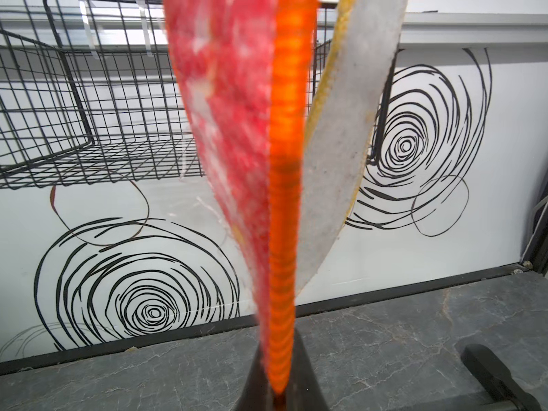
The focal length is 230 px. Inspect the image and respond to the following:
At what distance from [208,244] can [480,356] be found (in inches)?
16.04

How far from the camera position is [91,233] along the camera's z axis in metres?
0.347

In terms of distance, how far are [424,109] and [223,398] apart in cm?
48.3

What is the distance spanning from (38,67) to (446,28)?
0.467m

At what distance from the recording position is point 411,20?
0.273 m

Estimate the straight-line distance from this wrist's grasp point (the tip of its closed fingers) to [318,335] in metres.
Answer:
0.308

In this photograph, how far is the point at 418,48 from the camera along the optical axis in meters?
0.315

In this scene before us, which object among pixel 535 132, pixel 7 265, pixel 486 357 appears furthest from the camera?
pixel 535 132

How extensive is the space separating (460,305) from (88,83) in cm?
60.4

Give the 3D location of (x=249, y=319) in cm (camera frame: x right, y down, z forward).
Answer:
(-4.4, 19.1, 41.0)

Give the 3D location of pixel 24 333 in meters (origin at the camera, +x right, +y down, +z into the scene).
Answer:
(-0.404, 0.193, 0.378)

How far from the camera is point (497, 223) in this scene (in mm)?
458

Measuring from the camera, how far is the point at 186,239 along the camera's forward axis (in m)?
0.376

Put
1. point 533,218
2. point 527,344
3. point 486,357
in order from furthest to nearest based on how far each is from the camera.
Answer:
1. point 533,218
2. point 527,344
3. point 486,357

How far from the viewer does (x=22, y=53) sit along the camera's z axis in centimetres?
23.3

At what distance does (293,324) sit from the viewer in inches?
2.52

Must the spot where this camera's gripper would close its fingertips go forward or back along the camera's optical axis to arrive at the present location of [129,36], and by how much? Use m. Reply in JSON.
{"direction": "forward", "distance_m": 0.138}

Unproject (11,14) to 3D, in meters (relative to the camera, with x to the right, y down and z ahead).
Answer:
(-0.240, -0.163, 0.217)

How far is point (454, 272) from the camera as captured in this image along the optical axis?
0.474 metres

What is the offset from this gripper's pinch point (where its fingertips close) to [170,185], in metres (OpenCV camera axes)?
(-0.155, -0.079, 0.247)

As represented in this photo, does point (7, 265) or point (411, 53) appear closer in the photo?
point (411, 53)

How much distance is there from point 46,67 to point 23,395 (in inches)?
15.79

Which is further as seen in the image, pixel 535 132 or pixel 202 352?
pixel 535 132

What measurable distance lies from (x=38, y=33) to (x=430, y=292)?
617mm

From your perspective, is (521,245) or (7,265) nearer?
(7,265)

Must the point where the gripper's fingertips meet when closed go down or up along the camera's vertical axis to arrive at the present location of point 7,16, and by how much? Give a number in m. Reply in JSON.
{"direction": "up", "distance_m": 0.213}

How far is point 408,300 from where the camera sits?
40.1 cm
